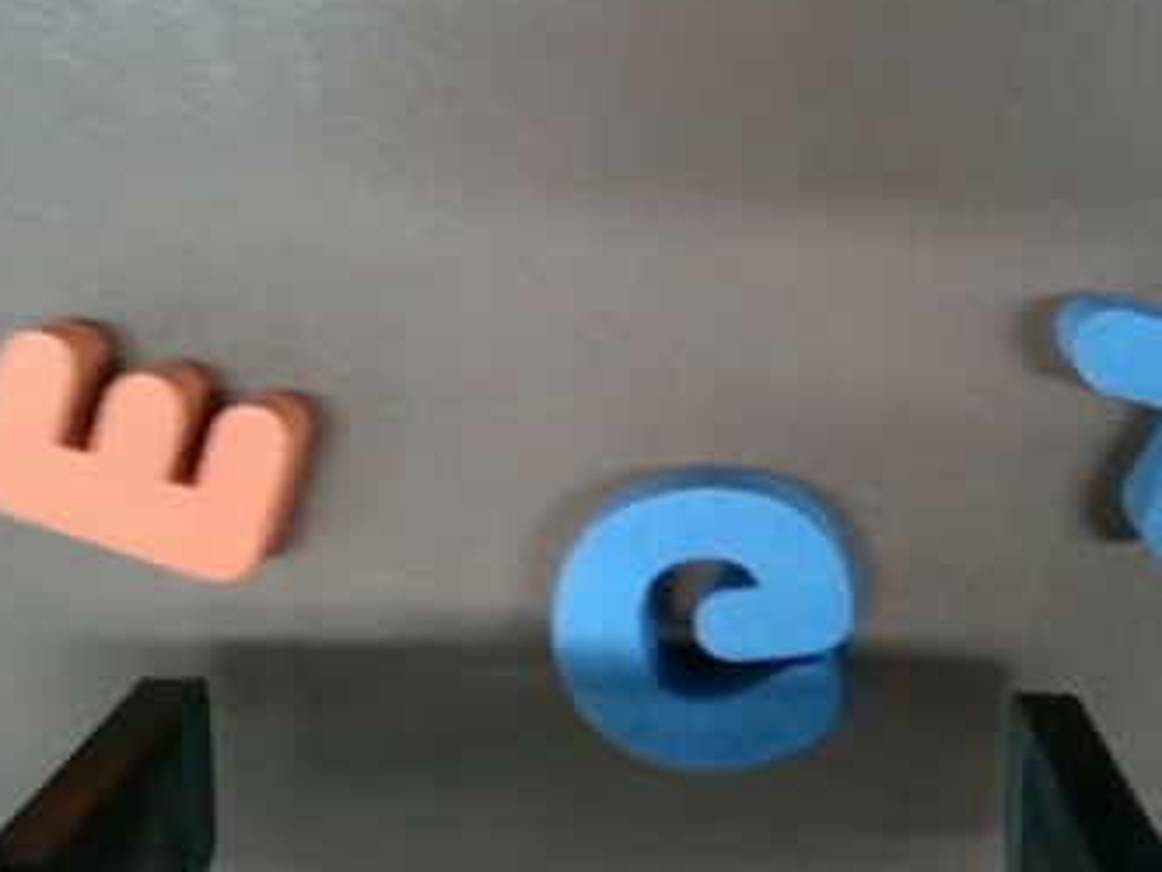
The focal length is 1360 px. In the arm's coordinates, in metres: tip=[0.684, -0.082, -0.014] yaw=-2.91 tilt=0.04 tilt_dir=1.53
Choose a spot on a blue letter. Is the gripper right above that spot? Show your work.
Blue letter: at (743, 702)
Spot straight below the gripper: (611, 755)
Offset right in the picture: about 0.016 m
Offset up in the picture: about 0.014 m
Picture right, in the arm's axes = (cos(yaw), sin(yaw)) = (cos(-2.91), sin(-2.91)) = (-0.973, -0.230)
Picture up, in the arm's axes = (-sin(yaw), cos(yaw)) = (0.230, -0.973)
Move = offset right * picture right + offset up * picture up = 0.016 * (-0.973, -0.230) + 0.014 * (0.230, -0.973) = (-0.012, -0.017) m
New position = tip + move = (0.684, -0.082) + (-0.012, -0.017) = (0.672, -0.099) m
Length of the move = sqrt((-0.012)^2 + (-0.017)^2) = 0.021 m
Lined up (within 0.02 m)? 0.021 >= 0.02, so no
